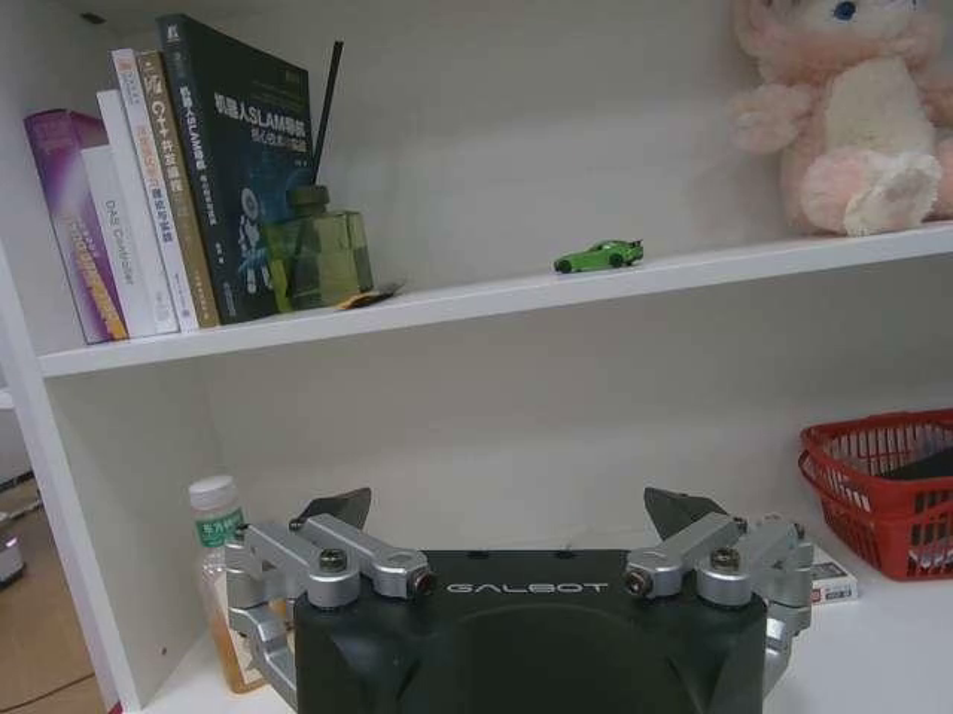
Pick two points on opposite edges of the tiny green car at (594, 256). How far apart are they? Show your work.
Physical span ≈ 7.9 cm
Edge pixels: (555, 262), (642, 250)
Apparent span = sqrt((642 - 555)^2 + (262 - 250)^2) = 88 px
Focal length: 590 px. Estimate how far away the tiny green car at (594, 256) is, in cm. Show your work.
Depth = focal length * physical span / apparent span = 590 * 7.9 / 88 = 53.0 cm
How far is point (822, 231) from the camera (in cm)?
55.9
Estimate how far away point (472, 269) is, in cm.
69.2
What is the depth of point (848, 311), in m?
0.683
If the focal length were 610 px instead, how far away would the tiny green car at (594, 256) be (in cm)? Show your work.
Depth = focal length * physical span / apparent span = 610 * 7.9 / 88 = 54.8 cm
